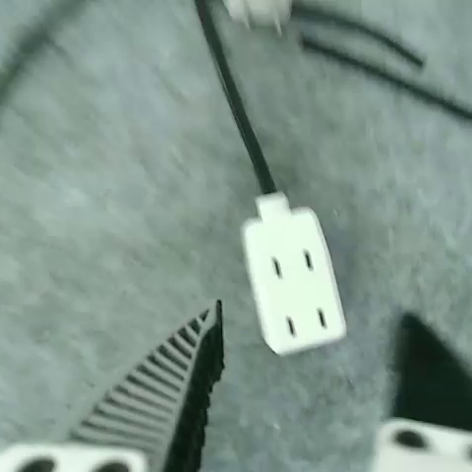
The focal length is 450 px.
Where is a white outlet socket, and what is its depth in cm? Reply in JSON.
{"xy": [290, 285], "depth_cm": 14.9}
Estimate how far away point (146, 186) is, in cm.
16.5
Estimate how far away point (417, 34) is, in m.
0.17
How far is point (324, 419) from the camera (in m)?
0.17
